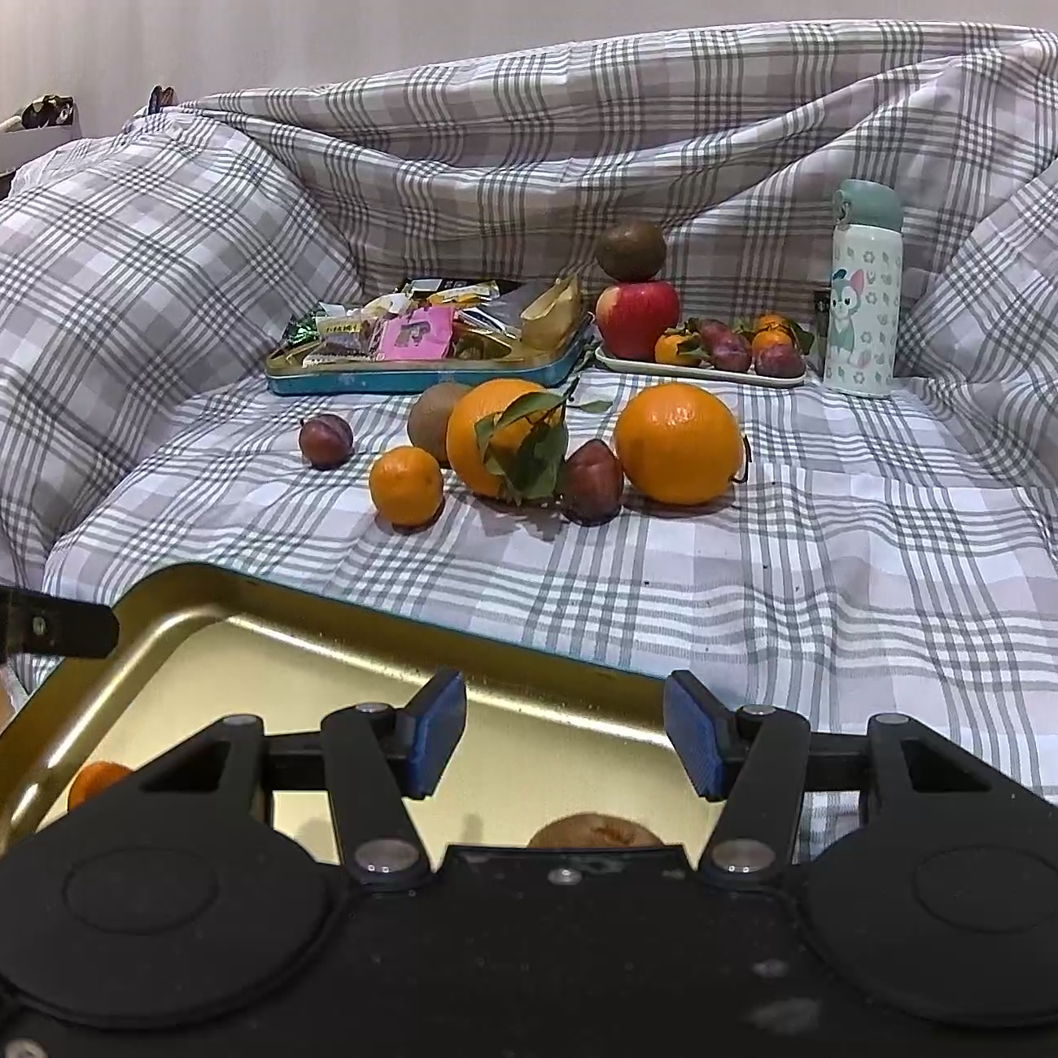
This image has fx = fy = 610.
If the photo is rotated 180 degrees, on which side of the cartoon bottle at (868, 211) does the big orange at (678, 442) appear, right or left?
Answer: right
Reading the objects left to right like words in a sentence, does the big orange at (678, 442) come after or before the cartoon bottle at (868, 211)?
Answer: before
